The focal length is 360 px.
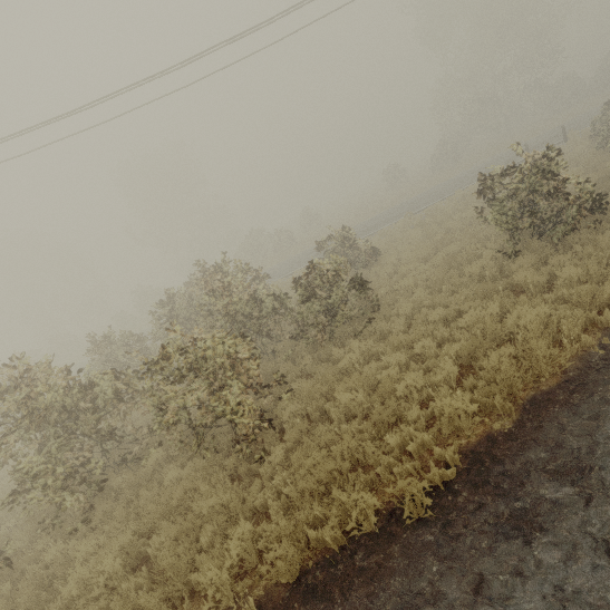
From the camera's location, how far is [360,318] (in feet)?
36.3

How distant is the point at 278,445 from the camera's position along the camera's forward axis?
710cm

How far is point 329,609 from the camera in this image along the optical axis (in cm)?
414

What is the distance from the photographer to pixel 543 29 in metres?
32.7

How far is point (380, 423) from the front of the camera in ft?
19.9

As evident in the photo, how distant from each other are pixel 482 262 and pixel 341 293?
4.47m

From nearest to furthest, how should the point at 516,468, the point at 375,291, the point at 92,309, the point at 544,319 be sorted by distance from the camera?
the point at 516,468
the point at 544,319
the point at 375,291
the point at 92,309

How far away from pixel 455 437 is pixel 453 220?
13.8 m

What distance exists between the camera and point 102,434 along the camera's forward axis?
29.1 feet

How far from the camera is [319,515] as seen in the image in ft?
16.6

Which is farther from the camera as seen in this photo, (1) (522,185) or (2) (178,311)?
(2) (178,311)

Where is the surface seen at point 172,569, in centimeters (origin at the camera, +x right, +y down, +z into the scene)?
(-196, 393, 521)

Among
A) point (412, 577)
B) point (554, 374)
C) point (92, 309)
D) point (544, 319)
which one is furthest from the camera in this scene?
point (92, 309)

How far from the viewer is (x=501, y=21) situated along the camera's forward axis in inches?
1300

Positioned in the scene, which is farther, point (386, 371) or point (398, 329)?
point (398, 329)

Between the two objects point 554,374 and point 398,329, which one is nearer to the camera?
point 554,374

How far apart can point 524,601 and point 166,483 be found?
22.2 ft

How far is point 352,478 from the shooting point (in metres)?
5.19

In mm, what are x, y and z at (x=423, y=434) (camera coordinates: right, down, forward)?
(1918, 2099, 5583)

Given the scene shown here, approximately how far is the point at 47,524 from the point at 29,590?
7.94 feet
